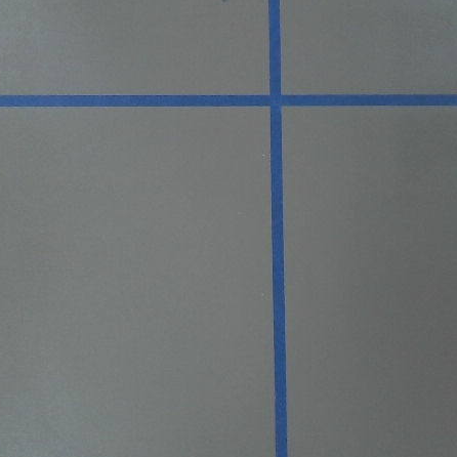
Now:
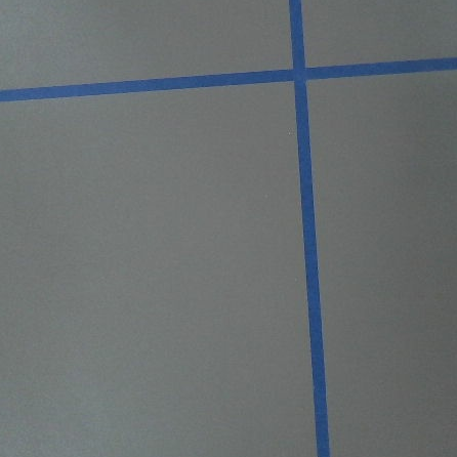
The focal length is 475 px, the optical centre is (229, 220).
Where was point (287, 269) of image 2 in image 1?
[254, 284]
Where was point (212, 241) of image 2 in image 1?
[184, 253]
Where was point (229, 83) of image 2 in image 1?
[208, 104]
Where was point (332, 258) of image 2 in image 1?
[297, 275]
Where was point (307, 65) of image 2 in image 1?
[283, 92]
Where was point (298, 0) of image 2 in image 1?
[278, 30]
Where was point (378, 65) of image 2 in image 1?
[348, 96]
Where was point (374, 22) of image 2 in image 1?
[347, 56]
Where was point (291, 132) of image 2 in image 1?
[265, 154]
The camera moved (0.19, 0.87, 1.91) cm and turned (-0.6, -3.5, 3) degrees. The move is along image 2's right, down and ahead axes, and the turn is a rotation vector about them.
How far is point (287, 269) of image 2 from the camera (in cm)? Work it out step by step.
In image 1: (254, 284)
Lens distortion: small
Without the rotation = (254, 284) rotated by (0.6, 3.5, -3) degrees = (286, 277)
Disparity in y = 277 - 269 = 8 px, too small to triangulate
Depth: about 38.4 cm
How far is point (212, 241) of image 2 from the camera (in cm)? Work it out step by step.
In image 1: (184, 253)
Lens distortion: small
Without the rotation = (184, 253) rotated by (0.6, 3.5, -3) degrees = (215, 249)
Disparity in y = 249 - 241 = 8 px, too small to triangulate
Depth: about 38.8 cm
